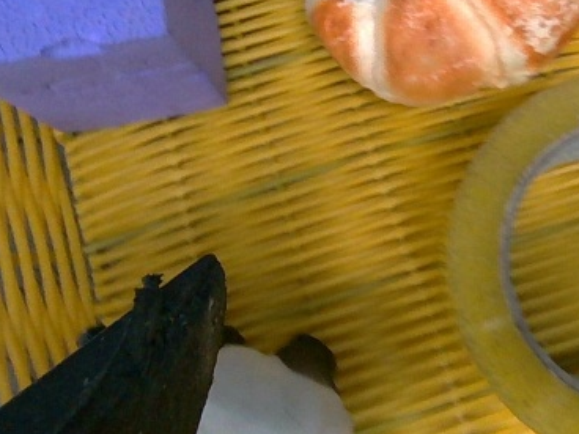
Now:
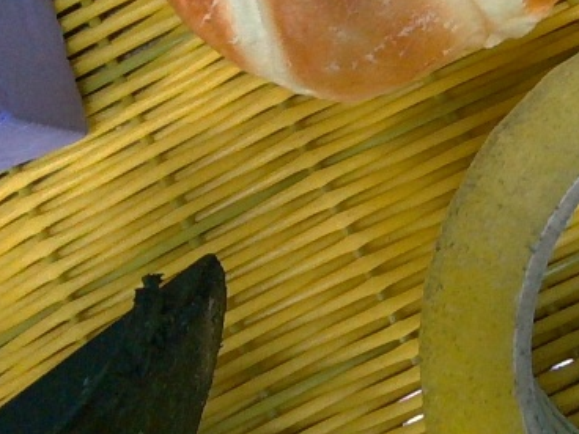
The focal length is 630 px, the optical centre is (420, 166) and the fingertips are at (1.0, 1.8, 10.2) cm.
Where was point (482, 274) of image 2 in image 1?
[489, 190]
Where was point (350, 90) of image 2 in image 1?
[416, 97]
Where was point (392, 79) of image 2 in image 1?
[441, 94]
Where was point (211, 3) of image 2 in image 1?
[346, 31]
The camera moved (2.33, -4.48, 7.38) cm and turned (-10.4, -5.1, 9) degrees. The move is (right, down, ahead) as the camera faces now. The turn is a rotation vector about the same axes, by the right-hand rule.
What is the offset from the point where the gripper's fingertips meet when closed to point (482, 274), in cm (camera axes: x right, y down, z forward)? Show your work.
In image 1: (489, 190)
Lens distortion: small
With the camera's turn undone = (489, 190) rotated by (10.4, 5.1, -9) degrees = (541, 59)
Disparity in y = 59 − 274 = -215 px
Pixels from centre = 59 − 166 = -107 px
Depth = (focal length × move down − pixels from centre × move ahead) / disparity = (630 × (-4.48) − (-107) × 7.38) / (-215) = (-2822.4 − (-789.66)) / (-215) = -2032.74 / (-215) = 9.5 cm
Right of the camera = (x − centre x) × depth / focal length = (482 − 420) × 9.5 / 630 = 0.9 cm
Down from the camera = (y − centre y) × depth / focal length = (274 − 166) × 9.5 / 630 = 1.6 cm
From the fingertips = (right, down, depth) − fingertips = (0.9, 1.6, 9.5) − (1.0, 1.8, 10.2) = (-0.1, -0.2, -0.7) cm
Between the fingers? yes
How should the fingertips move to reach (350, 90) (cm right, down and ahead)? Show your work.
In image 1: (416, 97)
Lens distortion: small
With the camera's turn undone = (416, 97) rotated by (10.4, 5.1, -9) degrees = (453, -25)
Disparity in y = -25 − 90 = -115 px
Pixels from centre = -25 − 166 = -191 px
Depth = (focal length × move down − pixels from centre × move ahead) / disparity = (630 × (-4.48) − (-191) × 7.38) / (-115) = (-2822.4 − (-1409.58)) / (-115) = -1412.82 / (-115) = 12.3 cm
Right of the camera = (x − centre x) × depth / focal length = (350 − 420) × 12.3 / 630 = -1.4 cm
Down from the camera = (y − centre y) × depth / focal length = (90 − 166) × 12.3 / 630 = -1.5 cm
From the fingertips = (right, down, depth) − fingertips = (-1.4, -1.5, 12.3) − (1.0, 1.8, 10.2) = (-2.4, -3.3, 2.1) cm
Between the fingers? no
